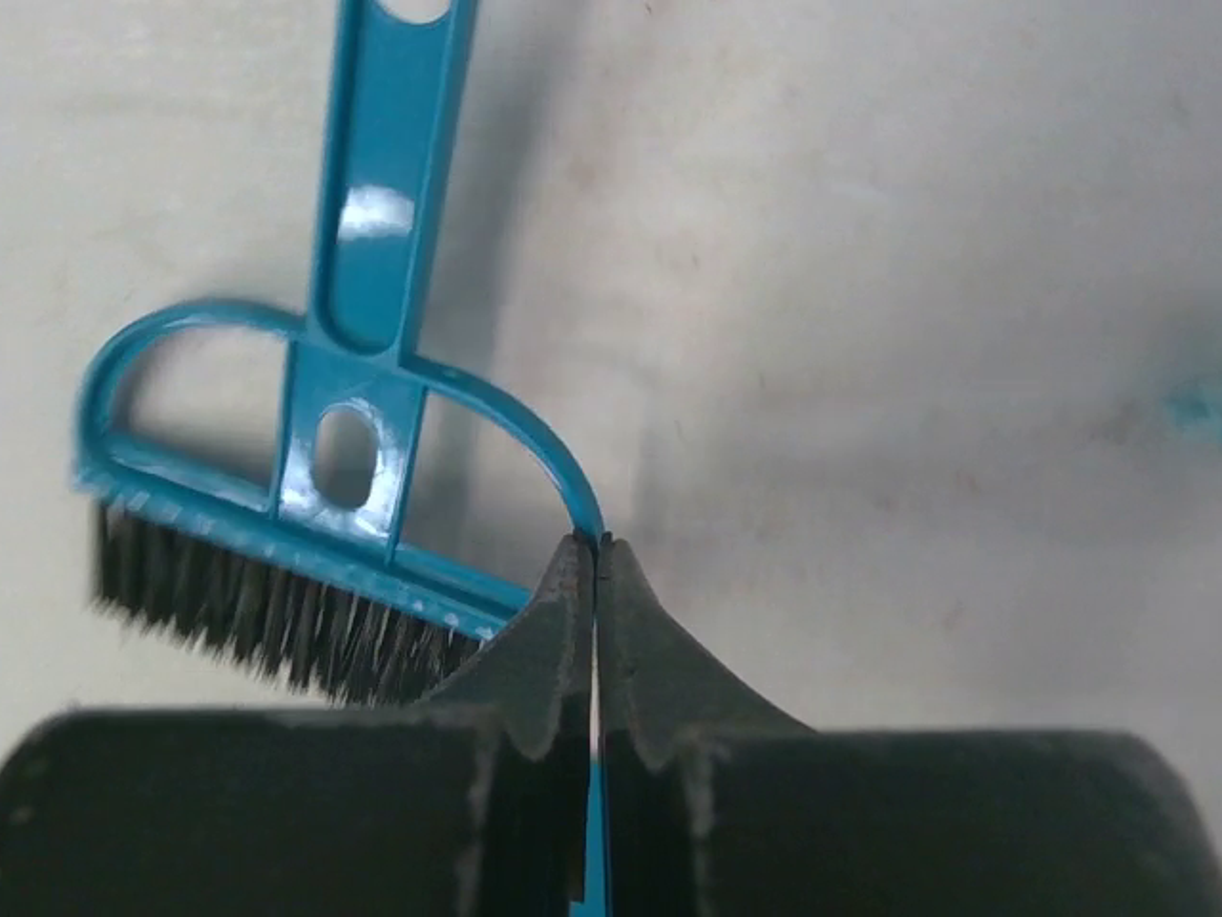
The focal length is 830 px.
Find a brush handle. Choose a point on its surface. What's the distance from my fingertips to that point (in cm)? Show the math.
Where the fingertips would meet: at (595, 552), depth: about 14.9 cm
Brush handle: at (398, 58), depth: about 12.2 cm
Ahead = object depth - fingertip depth = 12.2 - 14.9 = -2.7 cm
Right of the fingertips: about -2.9 cm
Down from the fingertips: about -7.7 cm
Total distance = sqrt(ahead^2 + right^2 + down^2) = sqrt((-2.7)^2 + (-2.9)^2 + (-7.7)^2) = 8.7 cm
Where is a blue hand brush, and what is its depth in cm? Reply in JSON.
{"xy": [273, 574], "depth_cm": 16.8}
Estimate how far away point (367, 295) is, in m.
0.138
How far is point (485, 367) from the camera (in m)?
0.166
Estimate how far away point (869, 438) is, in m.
0.177
